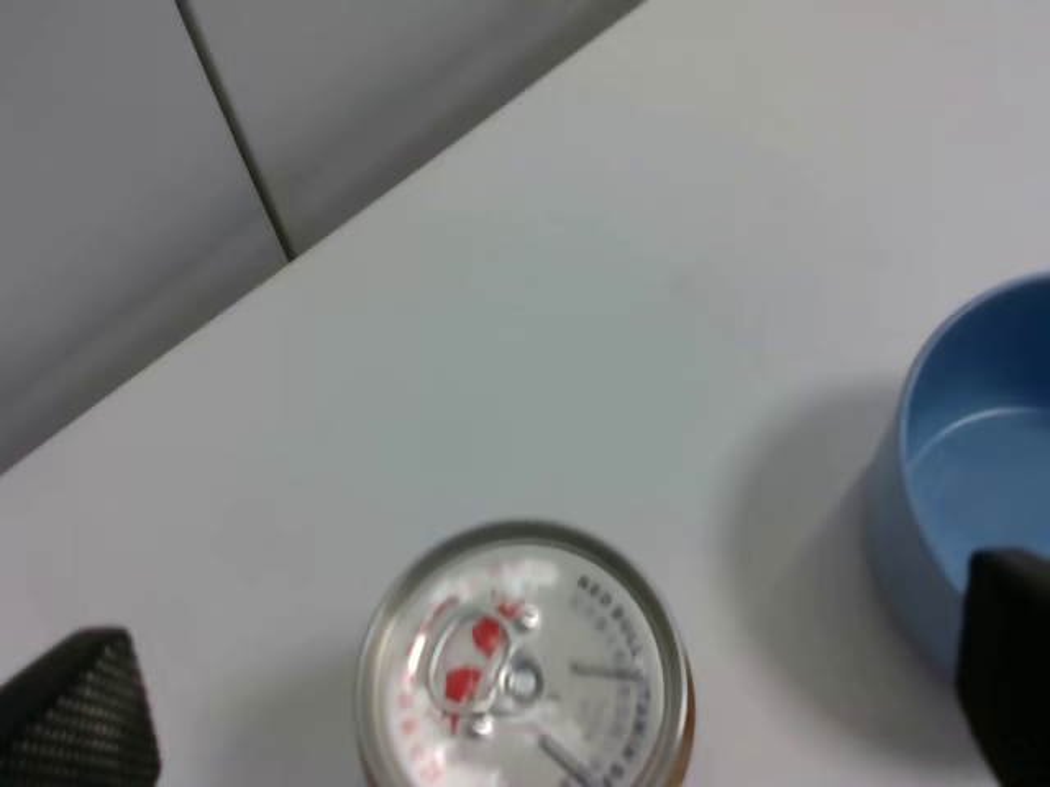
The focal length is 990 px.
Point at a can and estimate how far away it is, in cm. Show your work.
Pixel: (522, 663)
Endpoints: (361, 654), (684, 654)
Apparent size = 684 - 361 = 323 px
True size ~ 5.7 cm
Distance = focal length * true size / apparent size = 990 * 5.7 / 323 = 17.5 cm
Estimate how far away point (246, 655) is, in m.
0.271
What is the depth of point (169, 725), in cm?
26.3
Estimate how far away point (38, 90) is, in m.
0.278
